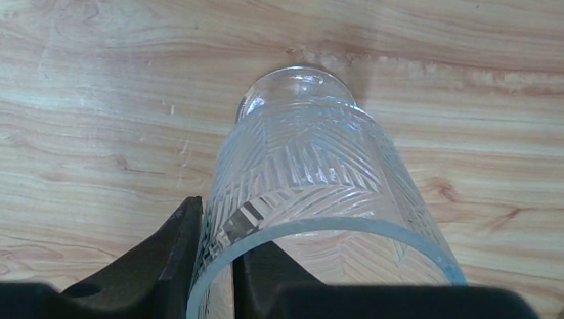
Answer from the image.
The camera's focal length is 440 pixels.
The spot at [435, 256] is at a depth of 0.105 m.
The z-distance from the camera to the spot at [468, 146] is 0.216 m.
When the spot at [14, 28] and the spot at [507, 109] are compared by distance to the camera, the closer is the spot at [14, 28].
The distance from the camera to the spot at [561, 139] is 0.217 m.
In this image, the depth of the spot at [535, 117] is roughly 0.210 m.
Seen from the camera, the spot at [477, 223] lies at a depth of 0.240 m.
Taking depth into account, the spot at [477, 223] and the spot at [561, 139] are 0.056 m apart.
